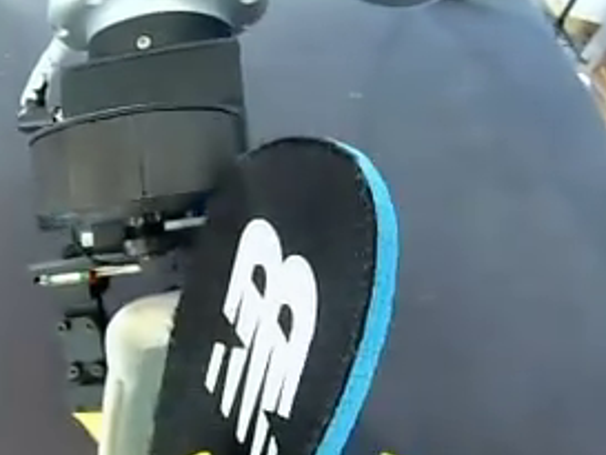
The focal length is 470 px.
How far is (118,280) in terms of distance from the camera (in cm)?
25.8

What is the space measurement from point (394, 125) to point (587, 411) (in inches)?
9.31

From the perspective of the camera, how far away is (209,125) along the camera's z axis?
12.3 centimetres

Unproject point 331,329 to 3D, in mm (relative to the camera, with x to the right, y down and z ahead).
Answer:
(5, 19, 85)

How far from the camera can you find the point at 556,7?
5.096ft

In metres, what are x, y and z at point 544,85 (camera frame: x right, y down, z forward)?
(0.219, -0.135, 0.375)

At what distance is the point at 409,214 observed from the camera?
296 mm

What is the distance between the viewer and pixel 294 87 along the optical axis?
33.8cm

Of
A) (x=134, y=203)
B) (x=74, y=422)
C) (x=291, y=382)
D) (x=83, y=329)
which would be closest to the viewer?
(x=291, y=382)

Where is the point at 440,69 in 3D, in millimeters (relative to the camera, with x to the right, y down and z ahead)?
(113, -133, 365)

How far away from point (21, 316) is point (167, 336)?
0.535 ft

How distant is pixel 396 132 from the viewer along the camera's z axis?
0.327 m

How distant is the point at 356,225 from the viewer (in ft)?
0.286

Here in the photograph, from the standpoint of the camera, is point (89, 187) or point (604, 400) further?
point (604, 400)

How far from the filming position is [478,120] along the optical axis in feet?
1.122

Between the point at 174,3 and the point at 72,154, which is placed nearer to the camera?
the point at 72,154

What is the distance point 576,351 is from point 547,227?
0.090m

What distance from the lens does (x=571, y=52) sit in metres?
1.582

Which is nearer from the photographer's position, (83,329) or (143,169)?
(143,169)

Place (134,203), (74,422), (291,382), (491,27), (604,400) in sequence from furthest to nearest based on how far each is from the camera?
(491,27)
(604,400)
(74,422)
(134,203)
(291,382)

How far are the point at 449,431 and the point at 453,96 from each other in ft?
0.820

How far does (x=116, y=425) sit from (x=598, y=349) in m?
0.290
